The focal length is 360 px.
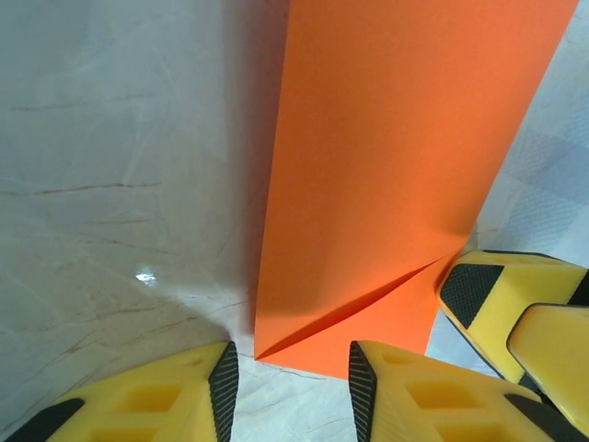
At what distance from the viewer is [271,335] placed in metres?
0.10

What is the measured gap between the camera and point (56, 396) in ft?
0.22

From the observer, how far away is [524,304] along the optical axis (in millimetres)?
140

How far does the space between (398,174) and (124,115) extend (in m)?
0.07

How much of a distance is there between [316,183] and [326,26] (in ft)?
0.10

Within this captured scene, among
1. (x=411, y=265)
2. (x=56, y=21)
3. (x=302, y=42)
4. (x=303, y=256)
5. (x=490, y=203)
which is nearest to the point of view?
(x=56, y=21)

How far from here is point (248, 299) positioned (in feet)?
0.29

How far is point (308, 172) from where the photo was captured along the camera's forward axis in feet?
0.26

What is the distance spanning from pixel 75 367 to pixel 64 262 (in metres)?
0.02

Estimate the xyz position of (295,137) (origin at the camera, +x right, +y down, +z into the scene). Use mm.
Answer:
(1, -17, 72)

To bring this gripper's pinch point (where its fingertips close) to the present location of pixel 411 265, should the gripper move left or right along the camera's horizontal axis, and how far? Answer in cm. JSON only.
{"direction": "right", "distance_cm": 4.1}

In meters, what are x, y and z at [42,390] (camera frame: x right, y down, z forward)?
(-0.045, 0.031, 0.066)

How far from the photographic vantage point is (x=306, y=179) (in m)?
0.08

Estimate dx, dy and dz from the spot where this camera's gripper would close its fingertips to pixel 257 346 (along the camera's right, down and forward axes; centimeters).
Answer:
(-0.9, -0.2, 0.5)

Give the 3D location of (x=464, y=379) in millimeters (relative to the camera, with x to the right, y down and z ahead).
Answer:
(33, 30, 68)

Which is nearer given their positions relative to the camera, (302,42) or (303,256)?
(302,42)

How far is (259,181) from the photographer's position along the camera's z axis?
0.07 metres

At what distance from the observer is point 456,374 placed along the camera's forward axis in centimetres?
7.0

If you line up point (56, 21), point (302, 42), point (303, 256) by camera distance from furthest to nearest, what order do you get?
point (303, 256), point (302, 42), point (56, 21)

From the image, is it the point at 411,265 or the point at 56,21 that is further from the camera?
the point at 411,265

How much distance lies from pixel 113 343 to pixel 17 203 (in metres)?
0.03

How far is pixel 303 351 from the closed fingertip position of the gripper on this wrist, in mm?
18

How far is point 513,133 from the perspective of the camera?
0.12m

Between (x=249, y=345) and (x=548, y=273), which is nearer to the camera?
(x=249, y=345)

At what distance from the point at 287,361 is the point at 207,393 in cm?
4.7

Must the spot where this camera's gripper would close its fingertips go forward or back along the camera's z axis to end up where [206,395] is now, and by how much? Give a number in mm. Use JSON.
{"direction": "back", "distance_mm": 28}
